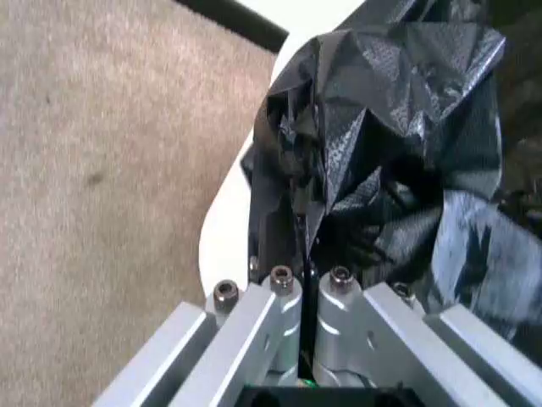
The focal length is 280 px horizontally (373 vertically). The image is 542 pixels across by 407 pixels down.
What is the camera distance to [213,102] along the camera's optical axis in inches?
20.06

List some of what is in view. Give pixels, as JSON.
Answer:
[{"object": "garbage bag", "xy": [382, 144]}]

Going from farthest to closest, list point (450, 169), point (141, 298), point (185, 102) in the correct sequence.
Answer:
point (185, 102), point (141, 298), point (450, 169)

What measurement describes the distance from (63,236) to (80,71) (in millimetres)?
187

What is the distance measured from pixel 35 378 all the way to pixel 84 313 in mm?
60

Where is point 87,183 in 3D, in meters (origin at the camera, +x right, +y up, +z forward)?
(-0.240, 0.021, 0.360)

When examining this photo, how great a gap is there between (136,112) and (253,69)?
0.262 m

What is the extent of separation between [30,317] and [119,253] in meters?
0.099

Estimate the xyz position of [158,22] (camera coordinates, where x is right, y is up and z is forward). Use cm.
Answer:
(-19.8, 24.5, 48.8)

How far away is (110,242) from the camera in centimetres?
35.5

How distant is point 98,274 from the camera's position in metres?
0.339

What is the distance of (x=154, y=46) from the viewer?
471 millimetres

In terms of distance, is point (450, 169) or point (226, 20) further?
point (226, 20)

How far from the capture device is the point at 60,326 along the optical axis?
0.307 meters

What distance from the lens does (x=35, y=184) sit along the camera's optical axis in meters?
0.330

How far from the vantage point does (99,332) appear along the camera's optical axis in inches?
12.74

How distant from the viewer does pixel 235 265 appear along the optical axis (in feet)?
0.997

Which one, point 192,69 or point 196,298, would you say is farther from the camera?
point 192,69
